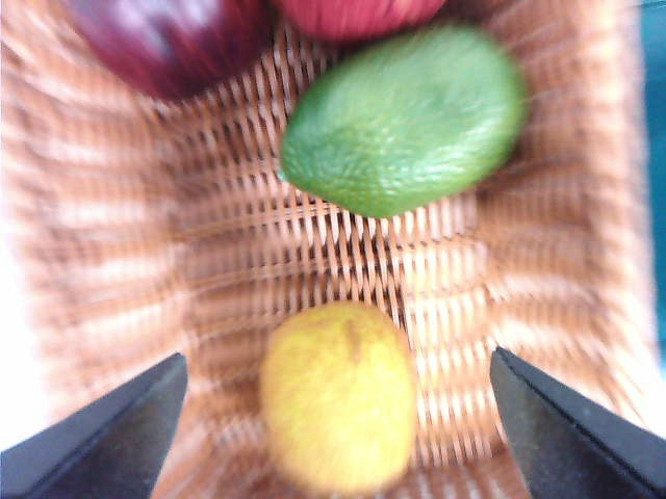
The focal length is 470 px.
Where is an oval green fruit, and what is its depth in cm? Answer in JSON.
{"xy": [405, 122], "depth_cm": 14.5}
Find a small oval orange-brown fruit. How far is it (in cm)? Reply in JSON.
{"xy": [338, 395], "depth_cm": 15.6}
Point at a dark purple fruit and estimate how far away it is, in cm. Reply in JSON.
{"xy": [168, 43], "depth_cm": 14.9}
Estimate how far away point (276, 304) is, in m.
0.206
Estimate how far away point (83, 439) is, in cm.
8.2
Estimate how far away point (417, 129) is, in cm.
14.5
